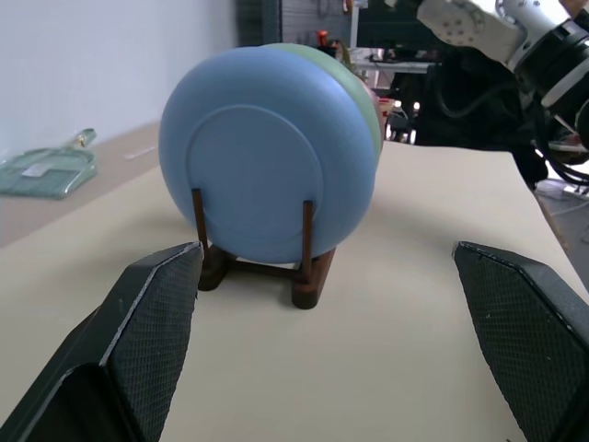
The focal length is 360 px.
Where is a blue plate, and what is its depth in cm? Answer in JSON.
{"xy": [266, 156], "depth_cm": 26.0}
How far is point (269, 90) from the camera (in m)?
0.244
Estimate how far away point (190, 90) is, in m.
0.255
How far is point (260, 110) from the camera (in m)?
0.245
